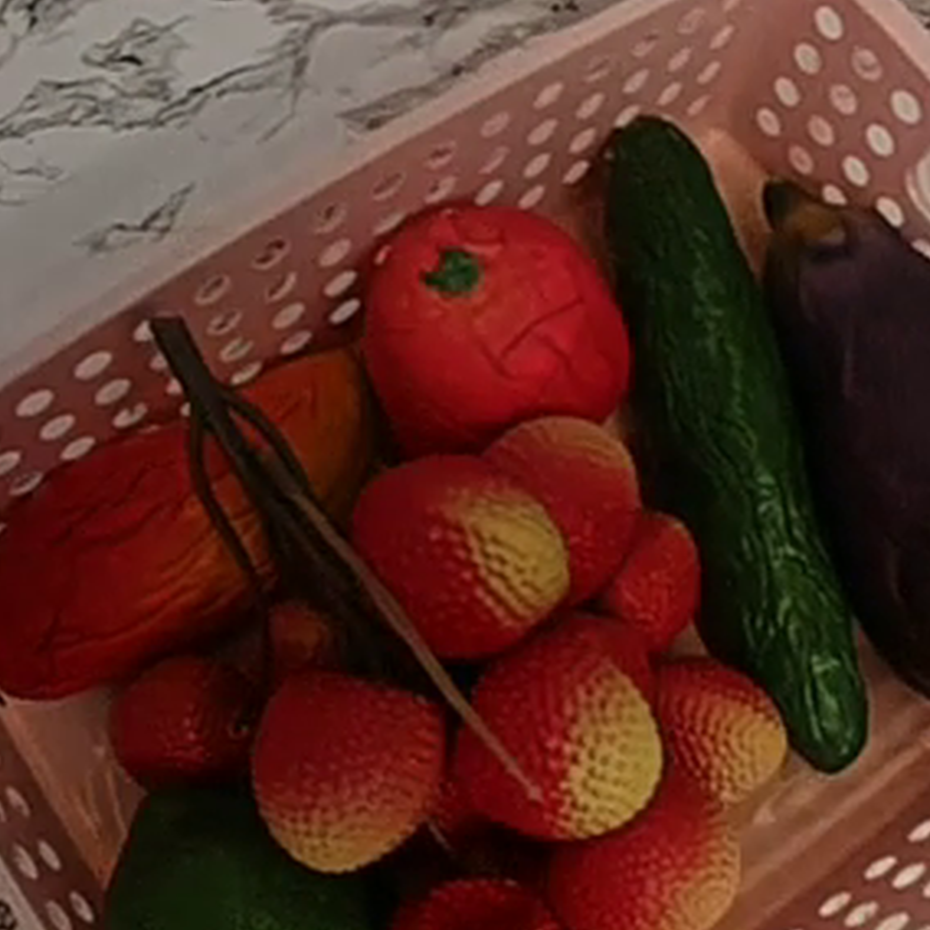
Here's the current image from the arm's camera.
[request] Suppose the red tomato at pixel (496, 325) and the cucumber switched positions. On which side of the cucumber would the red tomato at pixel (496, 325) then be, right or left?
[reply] right
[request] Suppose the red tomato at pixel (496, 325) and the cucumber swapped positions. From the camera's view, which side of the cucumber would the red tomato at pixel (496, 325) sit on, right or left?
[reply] right
